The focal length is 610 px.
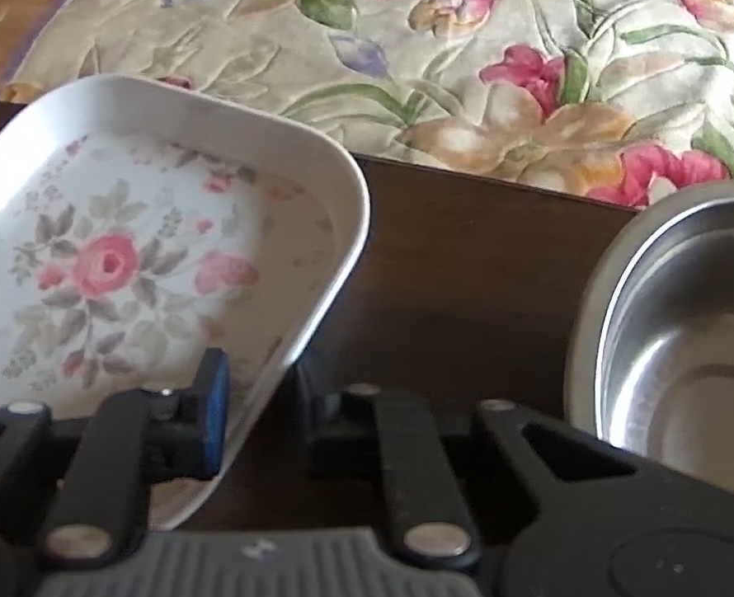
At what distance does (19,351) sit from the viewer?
0.15m

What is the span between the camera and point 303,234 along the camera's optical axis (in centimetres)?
17.1

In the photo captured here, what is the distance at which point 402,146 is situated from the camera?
0.56m

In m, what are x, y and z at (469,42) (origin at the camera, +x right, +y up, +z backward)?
(0.120, 0.275, -0.625)

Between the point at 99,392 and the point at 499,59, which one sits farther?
the point at 499,59

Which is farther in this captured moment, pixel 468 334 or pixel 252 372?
pixel 468 334

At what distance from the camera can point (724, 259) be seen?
0.15 m

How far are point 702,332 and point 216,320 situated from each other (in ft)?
0.46

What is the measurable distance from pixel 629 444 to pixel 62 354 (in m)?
0.16

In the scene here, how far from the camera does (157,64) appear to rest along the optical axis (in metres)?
0.61

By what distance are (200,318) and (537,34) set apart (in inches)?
24.07

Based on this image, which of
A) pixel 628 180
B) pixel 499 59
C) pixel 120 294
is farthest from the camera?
pixel 499 59

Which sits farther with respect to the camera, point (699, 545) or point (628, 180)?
point (628, 180)

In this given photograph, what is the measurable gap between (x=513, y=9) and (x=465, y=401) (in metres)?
0.63

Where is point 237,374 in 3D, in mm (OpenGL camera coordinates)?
(-32, -19, -150)

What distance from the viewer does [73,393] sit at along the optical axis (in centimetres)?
14.8

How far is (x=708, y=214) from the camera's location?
0.14 metres

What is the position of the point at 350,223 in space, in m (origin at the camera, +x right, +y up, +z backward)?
(-0.004, 0.021, -0.170)

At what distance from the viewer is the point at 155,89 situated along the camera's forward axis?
181mm

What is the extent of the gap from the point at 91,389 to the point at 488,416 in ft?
0.35

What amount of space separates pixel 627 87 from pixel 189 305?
22.93 inches

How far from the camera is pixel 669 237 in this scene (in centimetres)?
14.0

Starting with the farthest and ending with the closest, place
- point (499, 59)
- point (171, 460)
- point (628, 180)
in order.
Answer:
point (499, 59)
point (628, 180)
point (171, 460)
